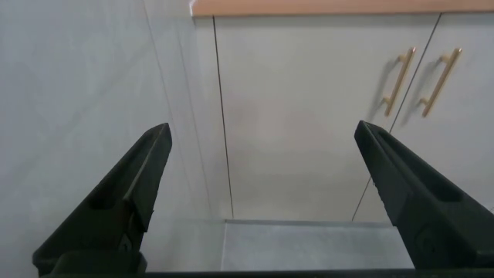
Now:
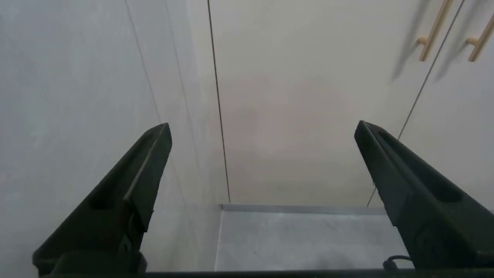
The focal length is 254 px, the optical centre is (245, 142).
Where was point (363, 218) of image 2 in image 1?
[352, 229]
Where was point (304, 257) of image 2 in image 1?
[299, 265]
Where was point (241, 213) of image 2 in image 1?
[244, 226]
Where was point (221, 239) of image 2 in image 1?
[227, 250]
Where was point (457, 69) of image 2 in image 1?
[415, 119]
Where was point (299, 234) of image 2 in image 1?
[294, 244]
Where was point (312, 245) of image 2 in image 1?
[306, 255]
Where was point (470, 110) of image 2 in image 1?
[430, 148]
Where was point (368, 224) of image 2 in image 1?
[356, 235]
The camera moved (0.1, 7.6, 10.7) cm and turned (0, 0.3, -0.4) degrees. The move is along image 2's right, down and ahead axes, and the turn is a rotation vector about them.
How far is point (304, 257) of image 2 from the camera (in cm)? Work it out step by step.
In image 1: (299, 265)
Lens distortion: small
Corrected for the turn = (299, 265) rotated by (0, -0.3, 0.4) degrees = (297, 265)
Disparity in y = 265 − 257 = 8 px, too small to triangulate
Depth ≈ 71.0 cm
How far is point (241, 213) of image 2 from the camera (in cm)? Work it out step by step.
In image 1: (244, 226)
Lens distortion: small
Corrected for the turn = (244, 226) rotated by (0, -0.3, 0.4) degrees = (242, 226)
Disparity in y = 226 − 213 = 13 px
Pixels from centre = 226 − 142 = 84 px
Depth = (focal length × move down − pixels from centre × move ahead) ÷ disparity = (254 × 7.6 − 84 × 10.7) ÷ 13 = (1930.4 − 898.8) ÷ 13 = 1031.6 ÷ 13 = 79.4 cm
